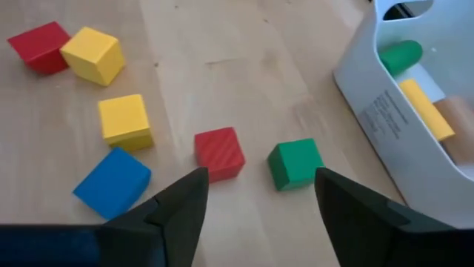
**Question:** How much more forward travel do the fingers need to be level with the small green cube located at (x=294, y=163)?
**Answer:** Roughly 57 millimeters

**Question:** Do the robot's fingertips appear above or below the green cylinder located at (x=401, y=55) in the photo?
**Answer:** Below

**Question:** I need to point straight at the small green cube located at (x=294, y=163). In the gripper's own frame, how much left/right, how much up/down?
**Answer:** Right: 30 millimeters / down: 23 millimeters

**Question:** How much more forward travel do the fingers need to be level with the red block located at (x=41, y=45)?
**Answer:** Roughly 105 millimeters

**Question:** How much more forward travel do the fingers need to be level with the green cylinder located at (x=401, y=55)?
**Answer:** Roughly 158 millimeters

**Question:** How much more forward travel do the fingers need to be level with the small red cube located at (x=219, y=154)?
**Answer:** Roughly 52 millimeters

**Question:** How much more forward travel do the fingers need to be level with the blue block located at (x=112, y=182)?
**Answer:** Roughly 36 millimeters

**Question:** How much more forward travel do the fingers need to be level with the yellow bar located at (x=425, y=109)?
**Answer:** Roughly 108 millimeters

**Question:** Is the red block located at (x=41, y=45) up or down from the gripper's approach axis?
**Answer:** Up

